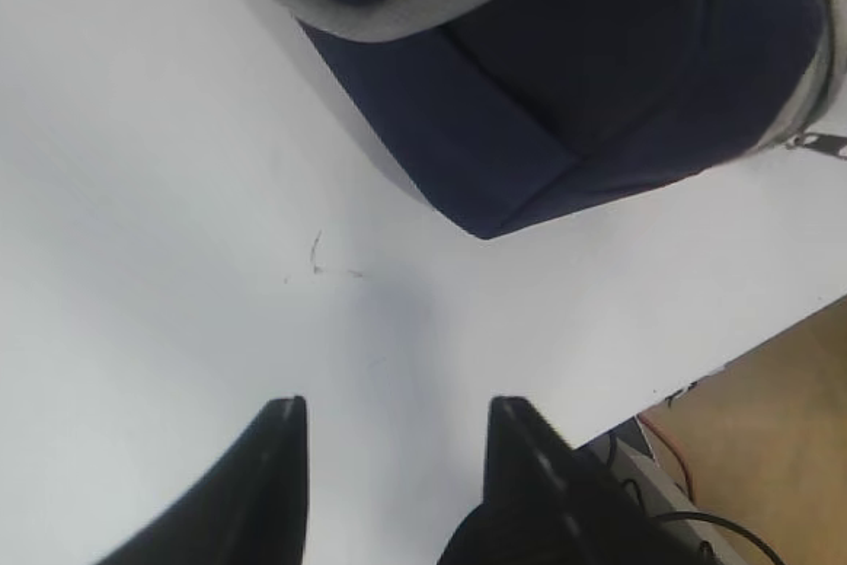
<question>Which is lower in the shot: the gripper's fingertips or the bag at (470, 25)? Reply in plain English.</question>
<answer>The gripper's fingertips are lower in the shot.</answer>
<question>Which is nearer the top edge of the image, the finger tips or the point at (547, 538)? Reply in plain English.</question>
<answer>The finger tips are nearer the top of the image than the point at (547, 538).</answer>
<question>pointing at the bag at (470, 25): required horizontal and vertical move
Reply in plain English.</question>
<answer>0.02 m to the right and 0.06 m up, roughly.</answer>
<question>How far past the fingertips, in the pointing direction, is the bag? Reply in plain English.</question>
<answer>About 0.13 m, forward only.</answer>
